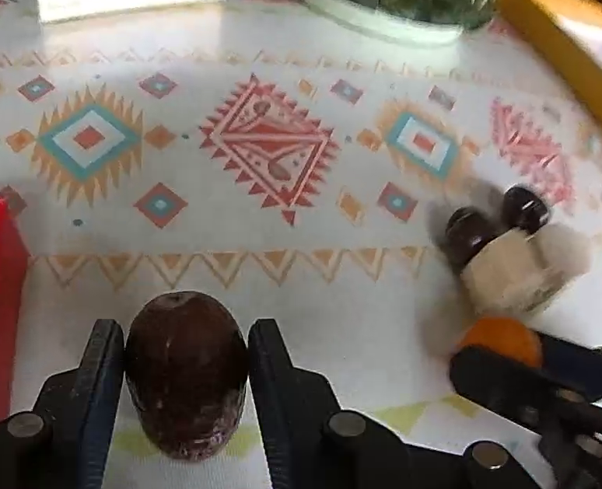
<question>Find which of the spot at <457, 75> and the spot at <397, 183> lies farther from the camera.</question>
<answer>The spot at <457, 75>.</answer>
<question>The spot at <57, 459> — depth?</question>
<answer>6.7cm.</answer>
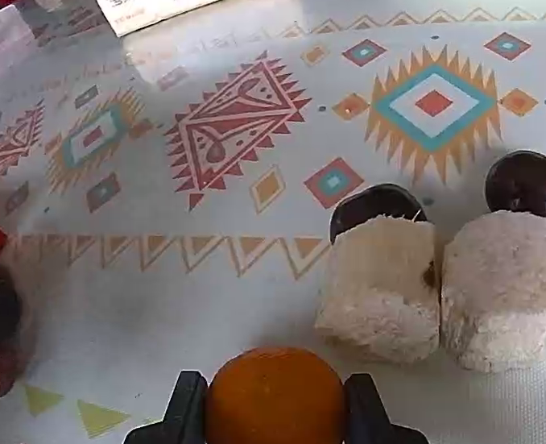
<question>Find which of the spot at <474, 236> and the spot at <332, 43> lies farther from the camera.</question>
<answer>The spot at <332, 43>.</answer>
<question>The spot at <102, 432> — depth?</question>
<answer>14.5cm.</answer>
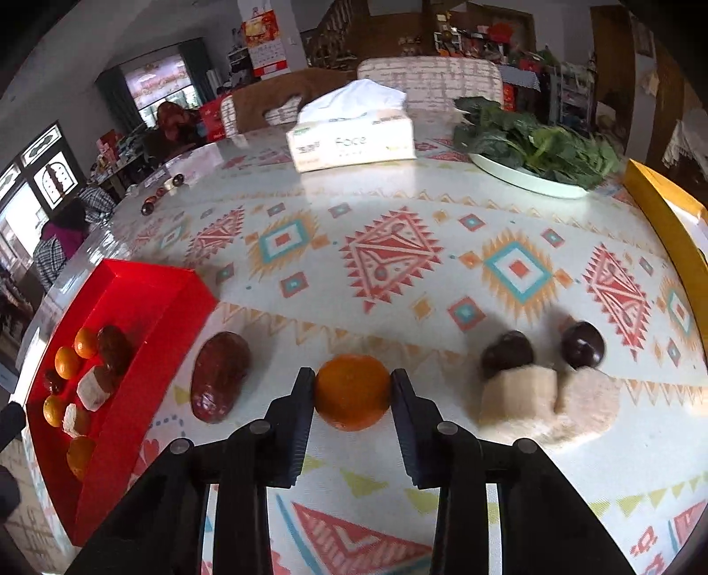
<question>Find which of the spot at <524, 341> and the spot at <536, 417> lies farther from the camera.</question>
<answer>The spot at <524, 341>.</answer>
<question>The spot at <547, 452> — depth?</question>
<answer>8.9cm.</answer>
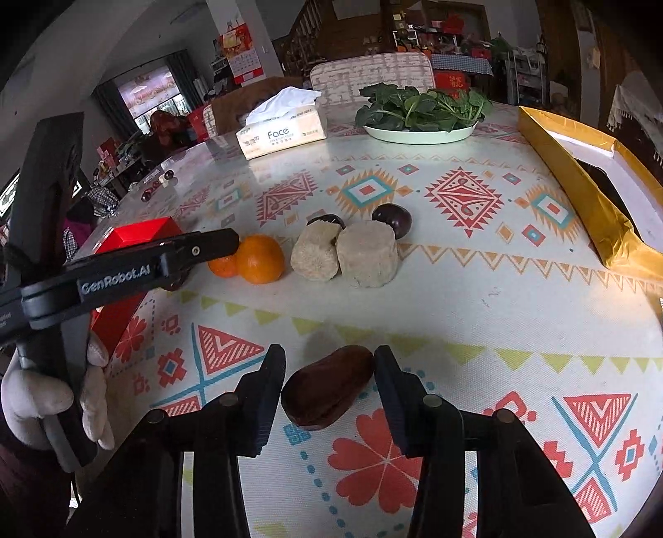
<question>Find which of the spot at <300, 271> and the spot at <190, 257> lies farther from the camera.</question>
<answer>The spot at <300, 271>.</answer>
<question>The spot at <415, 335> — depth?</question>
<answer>13.2cm.</answer>
